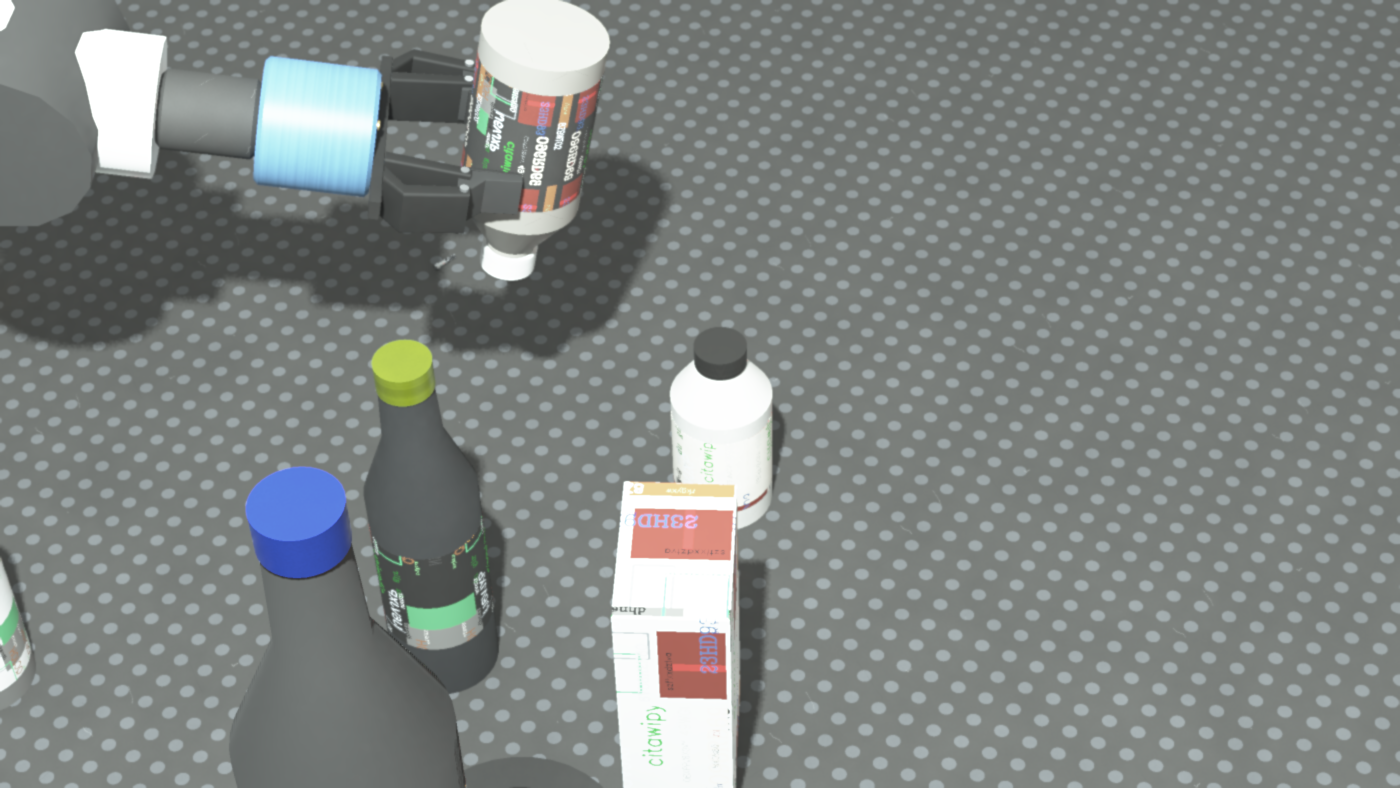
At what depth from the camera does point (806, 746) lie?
1.341 m

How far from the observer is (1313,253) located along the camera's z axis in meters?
1.607

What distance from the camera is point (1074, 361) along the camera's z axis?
1542 mm

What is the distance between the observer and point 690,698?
122.9 cm

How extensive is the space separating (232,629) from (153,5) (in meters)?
0.604

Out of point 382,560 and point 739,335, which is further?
point 739,335

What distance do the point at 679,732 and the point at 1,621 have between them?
378mm

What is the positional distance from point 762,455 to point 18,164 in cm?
44.6

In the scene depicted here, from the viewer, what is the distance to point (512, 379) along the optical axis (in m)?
1.541

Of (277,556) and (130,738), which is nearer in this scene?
(277,556)

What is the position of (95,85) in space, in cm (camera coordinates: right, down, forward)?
(-30.1, -15.4, 123.3)

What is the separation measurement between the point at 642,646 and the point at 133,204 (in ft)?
2.079

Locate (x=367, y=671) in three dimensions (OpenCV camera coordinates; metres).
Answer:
(-0.106, 0.088, 0.789)

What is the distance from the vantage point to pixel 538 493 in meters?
1.474

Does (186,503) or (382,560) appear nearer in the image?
(382,560)

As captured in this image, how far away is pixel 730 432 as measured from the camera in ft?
4.565

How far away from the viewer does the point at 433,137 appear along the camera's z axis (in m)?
1.707
